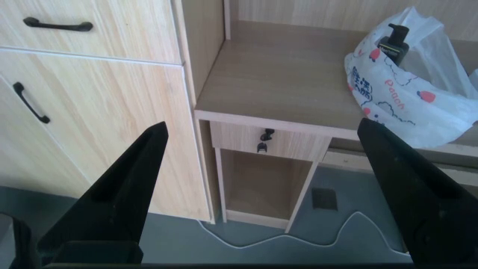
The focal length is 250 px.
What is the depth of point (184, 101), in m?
0.516
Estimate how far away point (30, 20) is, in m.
0.416
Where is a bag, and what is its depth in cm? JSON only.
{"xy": [418, 97], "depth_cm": 44.0}
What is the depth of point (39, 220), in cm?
102.2
